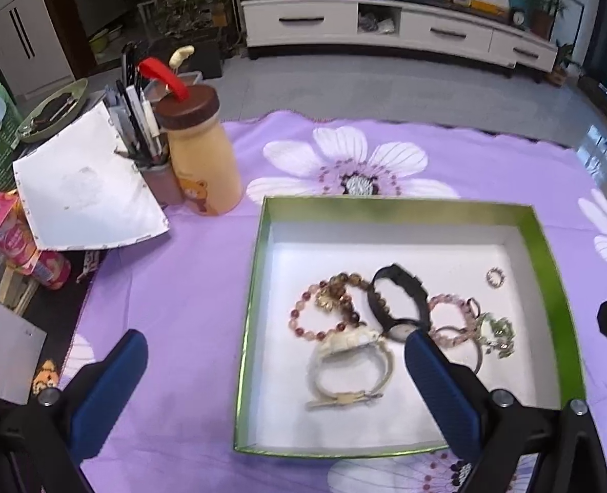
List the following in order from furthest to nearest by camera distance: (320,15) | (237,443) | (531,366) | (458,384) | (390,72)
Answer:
(390,72)
(320,15)
(531,366)
(237,443)
(458,384)

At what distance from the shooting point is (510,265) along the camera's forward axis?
0.997ft

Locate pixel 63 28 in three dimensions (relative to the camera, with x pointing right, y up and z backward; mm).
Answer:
(-1701, 1602, -1357)

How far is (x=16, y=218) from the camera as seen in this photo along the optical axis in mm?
222

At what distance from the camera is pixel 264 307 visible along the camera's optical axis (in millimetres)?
269

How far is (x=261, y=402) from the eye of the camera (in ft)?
0.783

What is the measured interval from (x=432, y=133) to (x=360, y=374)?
373 mm

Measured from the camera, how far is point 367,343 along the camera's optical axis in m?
0.233

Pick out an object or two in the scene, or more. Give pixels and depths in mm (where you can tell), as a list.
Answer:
- pen holder (152, 162): 311 mm
- white watch (349, 367): 256 mm
- red bead bracelet (321, 306)
- green-rimmed box (552, 275)
- black watch (396, 298): 291 mm
- small ring (496, 278)

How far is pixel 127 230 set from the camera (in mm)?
289

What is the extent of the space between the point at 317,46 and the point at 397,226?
5.384 ft

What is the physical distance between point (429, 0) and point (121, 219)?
1.921m

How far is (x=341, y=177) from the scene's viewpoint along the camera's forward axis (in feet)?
1.256

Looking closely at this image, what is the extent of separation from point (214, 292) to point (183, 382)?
94 millimetres

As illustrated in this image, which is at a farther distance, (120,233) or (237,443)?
(120,233)

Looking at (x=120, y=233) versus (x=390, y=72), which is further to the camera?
(x=390, y=72)

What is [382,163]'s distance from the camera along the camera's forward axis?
398 mm

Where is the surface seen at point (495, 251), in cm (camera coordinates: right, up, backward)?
(22.3, -0.6, -31.6)
